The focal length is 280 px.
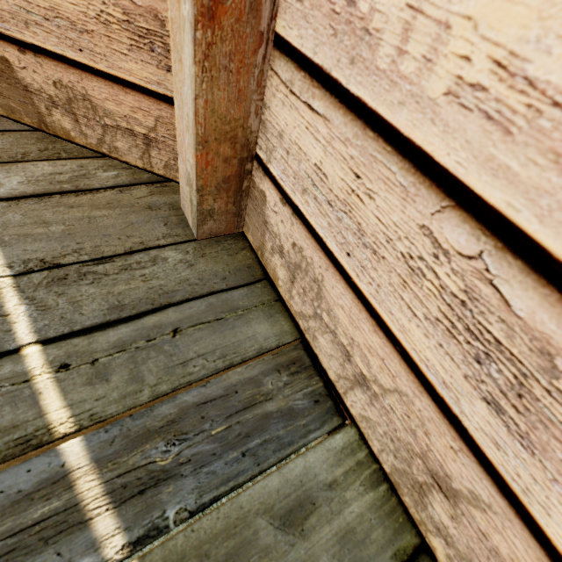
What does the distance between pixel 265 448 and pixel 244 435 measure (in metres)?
0.05

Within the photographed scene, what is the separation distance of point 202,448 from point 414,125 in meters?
0.71

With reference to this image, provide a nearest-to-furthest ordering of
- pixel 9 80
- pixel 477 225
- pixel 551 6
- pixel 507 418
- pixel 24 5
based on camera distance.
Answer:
pixel 551 6 < pixel 477 225 < pixel 507 418 < pixel 24 5 < pixel 9 80

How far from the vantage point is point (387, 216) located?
0.46 m

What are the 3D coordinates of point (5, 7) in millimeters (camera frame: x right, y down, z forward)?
(-790, -785, 807)

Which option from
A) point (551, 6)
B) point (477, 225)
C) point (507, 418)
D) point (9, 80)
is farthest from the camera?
point (9, 80)

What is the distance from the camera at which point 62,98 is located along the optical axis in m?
0.97

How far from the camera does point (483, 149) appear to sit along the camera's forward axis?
32 cm

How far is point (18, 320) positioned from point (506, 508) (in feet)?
3.34

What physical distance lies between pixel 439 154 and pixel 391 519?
0.71m

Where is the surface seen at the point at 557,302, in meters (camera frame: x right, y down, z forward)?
(0.29, 0.02, 0.30)

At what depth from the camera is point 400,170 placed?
0.42 meters

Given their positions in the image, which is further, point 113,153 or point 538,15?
point 113,153

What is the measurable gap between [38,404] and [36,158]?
90cm

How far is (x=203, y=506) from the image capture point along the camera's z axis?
0.56 m

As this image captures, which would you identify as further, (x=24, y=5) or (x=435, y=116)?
(x=24, y=5)

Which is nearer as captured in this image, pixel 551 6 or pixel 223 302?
pixel 551 6

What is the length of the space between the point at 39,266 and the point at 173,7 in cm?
70

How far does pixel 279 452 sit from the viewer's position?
25.1 inches

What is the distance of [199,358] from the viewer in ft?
2.33

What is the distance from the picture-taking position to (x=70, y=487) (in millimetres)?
521

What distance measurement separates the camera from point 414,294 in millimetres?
452

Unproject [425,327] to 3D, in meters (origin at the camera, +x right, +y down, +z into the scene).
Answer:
(0.23, 0.07, 0.45)
